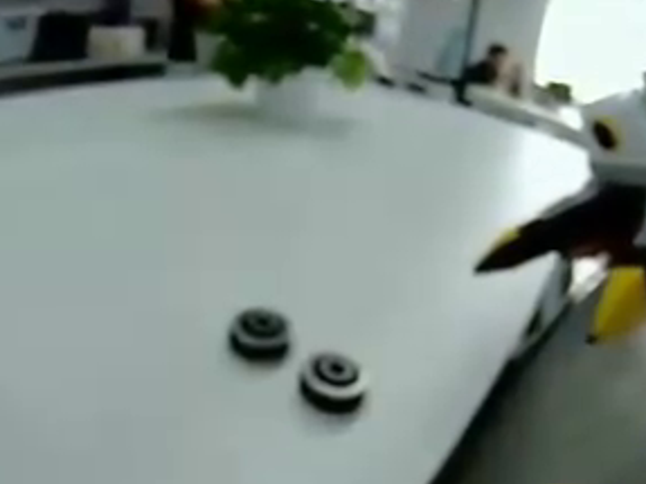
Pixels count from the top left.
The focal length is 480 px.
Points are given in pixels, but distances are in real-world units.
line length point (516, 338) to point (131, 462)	330 mm.
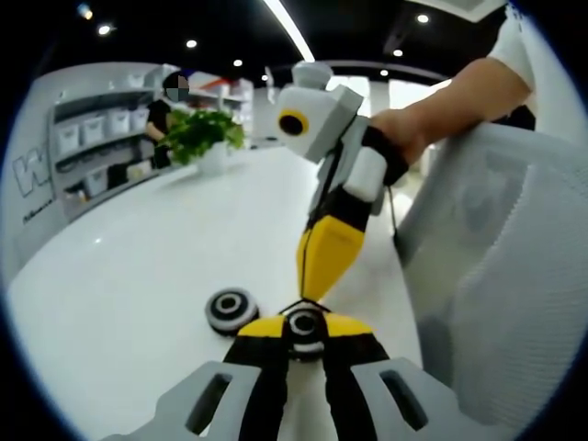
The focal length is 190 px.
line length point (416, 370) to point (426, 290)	162 mm.
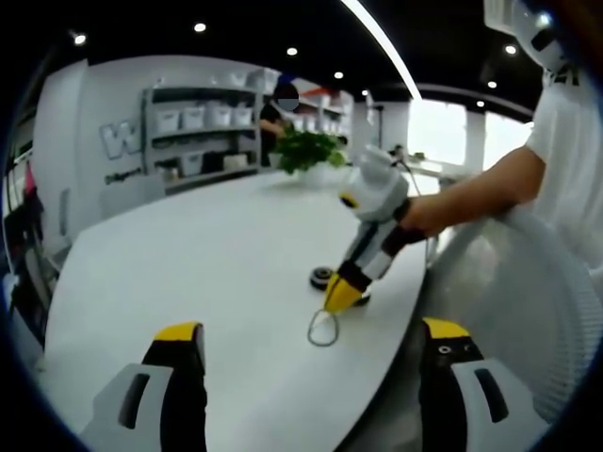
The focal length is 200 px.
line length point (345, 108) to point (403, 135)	1613 mm.
